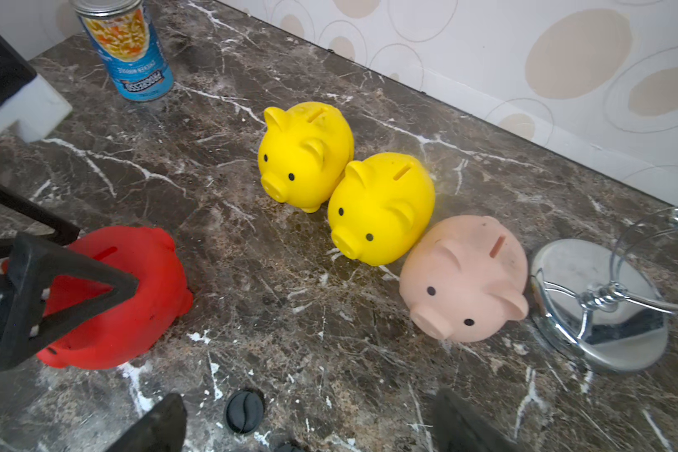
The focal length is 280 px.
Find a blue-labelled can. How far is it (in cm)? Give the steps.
Position in the image: (130, 47)
Endpoints: (99, 56), (155, 32)
Apparent size = √((155 − 99)² + (56 − 32)²) = 61 px
True size ≈ 7.8 cm
Depth = focal length × true size / apparent size = 280 × 7.8 / 61 = 35.8 cm
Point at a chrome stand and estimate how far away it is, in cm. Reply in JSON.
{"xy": [597, 303], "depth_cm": 30.6}
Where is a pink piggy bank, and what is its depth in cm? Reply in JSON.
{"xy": [465, 277], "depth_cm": 22.7}
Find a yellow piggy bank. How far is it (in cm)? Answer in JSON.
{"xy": [305, 156], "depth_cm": 28.1}
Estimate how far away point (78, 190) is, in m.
0.355
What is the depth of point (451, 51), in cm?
45.1
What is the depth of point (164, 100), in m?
0.434
